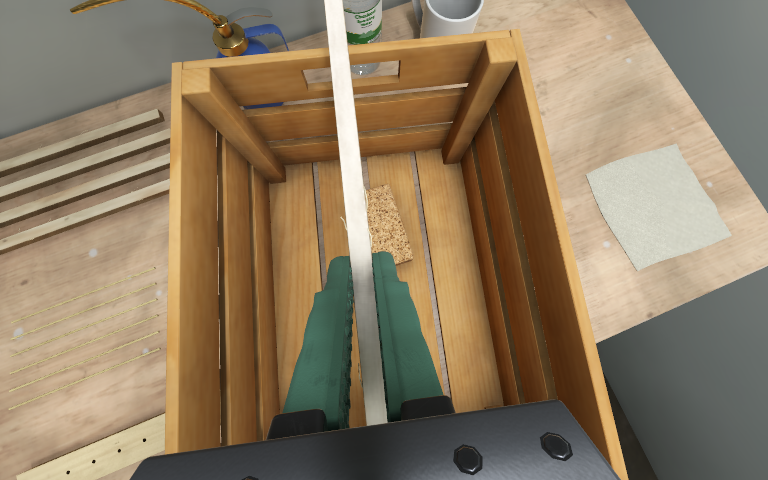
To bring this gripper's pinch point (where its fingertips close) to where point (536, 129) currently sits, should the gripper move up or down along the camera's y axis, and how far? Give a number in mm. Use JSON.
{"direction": "up", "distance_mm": 105}

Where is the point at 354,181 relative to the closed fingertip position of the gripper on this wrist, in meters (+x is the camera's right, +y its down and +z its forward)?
(-0.005, -0.049, 0.000)

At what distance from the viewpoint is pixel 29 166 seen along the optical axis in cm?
44.9

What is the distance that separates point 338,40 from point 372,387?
0.667ft

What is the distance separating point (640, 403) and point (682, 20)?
1205 millimetres

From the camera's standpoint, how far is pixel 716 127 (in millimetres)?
584

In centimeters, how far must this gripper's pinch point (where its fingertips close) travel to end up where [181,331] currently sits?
14.8

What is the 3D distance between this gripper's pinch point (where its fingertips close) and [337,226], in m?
0.265

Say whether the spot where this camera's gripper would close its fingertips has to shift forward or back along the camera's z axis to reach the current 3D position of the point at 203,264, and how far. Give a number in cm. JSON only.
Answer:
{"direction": "forward", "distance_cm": 8.0}

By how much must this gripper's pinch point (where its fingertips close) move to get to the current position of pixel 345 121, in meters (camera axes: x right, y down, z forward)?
(-0.011, -0.085, 0.007)

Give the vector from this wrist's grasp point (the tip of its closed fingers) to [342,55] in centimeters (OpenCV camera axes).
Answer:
(-1.4, -13.0, 1.6)

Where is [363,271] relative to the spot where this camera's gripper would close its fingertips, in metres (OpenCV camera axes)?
(0.001, 0.001, -0.010)

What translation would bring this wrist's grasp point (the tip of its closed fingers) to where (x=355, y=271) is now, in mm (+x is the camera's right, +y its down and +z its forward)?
(-3, 1, -10)

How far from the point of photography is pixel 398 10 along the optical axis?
509 mm

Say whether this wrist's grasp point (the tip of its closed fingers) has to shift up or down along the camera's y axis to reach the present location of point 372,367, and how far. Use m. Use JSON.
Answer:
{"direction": "down", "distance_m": 0.048}

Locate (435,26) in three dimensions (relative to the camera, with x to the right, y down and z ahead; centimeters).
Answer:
(7.1, -29.5, 40.9)

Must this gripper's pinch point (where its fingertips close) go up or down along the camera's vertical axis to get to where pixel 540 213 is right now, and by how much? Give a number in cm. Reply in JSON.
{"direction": "up", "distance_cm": 3.7}

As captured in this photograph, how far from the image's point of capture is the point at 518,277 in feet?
0.967

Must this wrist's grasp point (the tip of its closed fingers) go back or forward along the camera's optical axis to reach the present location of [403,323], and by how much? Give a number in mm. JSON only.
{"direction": "back", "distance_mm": 66}
